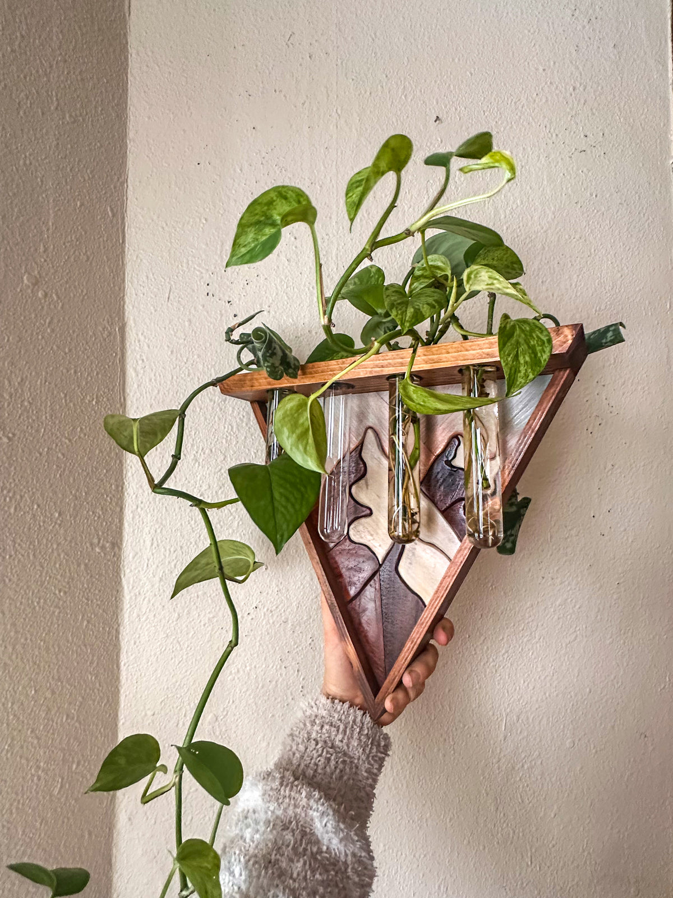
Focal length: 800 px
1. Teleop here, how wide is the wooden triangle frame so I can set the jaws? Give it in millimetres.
246 mm
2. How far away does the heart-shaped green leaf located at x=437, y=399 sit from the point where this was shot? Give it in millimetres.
520 mm
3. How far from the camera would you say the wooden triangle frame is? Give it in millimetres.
636 mm
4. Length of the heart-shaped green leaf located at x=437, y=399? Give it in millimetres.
65 mm
